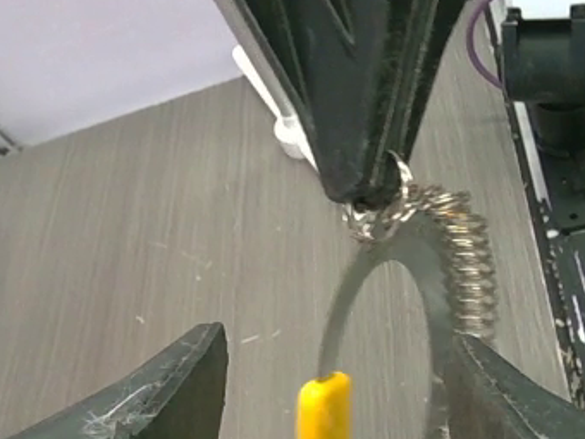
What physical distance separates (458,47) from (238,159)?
26.9cm

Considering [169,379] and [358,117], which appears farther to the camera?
[358,117]

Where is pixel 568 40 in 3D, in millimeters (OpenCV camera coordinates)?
(196, -127, 471)

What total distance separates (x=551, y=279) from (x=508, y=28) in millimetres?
197

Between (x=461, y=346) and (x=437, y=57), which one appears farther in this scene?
(x=437, y=57)

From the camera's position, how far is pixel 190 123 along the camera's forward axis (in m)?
0.849

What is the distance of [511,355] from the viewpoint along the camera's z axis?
1.642 feet

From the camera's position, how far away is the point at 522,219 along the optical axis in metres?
0.567

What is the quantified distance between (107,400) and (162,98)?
2.890 feet

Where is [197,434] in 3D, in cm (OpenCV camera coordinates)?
(-1.7, 3.9, 12.2)

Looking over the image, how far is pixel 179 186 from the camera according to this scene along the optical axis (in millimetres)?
787

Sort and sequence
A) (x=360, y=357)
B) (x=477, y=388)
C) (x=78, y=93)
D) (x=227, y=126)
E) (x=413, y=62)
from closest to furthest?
(x=477, y=388) < (x=413, y=62) < (x=360, y=357) < (x=227, y=126) < (x=78, y=93)

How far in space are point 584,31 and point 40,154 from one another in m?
0.732

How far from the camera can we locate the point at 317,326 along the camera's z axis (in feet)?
1.948

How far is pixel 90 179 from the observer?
2.843 ft

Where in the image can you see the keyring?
[467,271]

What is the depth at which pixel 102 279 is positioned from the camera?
2.456 ft

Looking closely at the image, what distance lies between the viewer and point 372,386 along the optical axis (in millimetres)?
535
